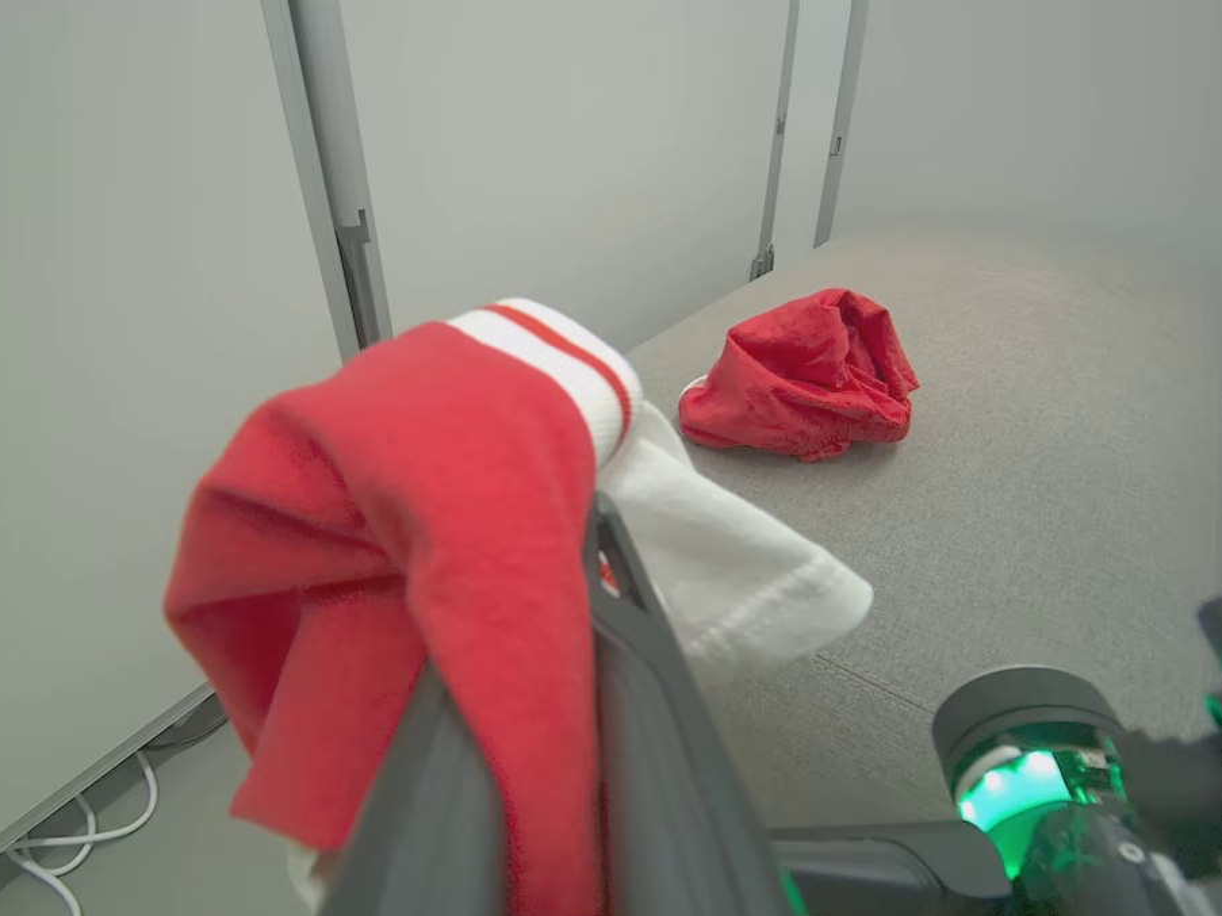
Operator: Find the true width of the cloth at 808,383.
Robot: 112 millimeters
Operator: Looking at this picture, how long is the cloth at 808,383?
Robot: 166 millimeters
